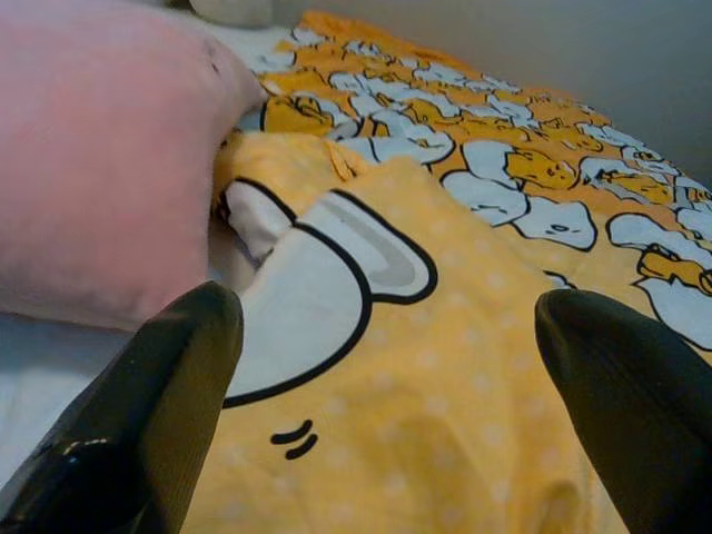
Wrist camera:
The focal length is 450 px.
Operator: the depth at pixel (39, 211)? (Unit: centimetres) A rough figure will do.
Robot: 21 centimetres
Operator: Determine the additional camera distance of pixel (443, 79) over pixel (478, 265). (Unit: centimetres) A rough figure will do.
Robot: 71 centimetres
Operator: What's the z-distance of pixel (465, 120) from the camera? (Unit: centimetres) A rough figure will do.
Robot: 78 centimetres
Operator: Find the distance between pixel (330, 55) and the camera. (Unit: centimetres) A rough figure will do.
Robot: 93 centimetres
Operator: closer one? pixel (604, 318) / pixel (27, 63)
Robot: Pixel (604, 318)
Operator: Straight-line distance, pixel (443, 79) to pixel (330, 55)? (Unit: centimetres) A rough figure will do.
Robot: 25 centimetres
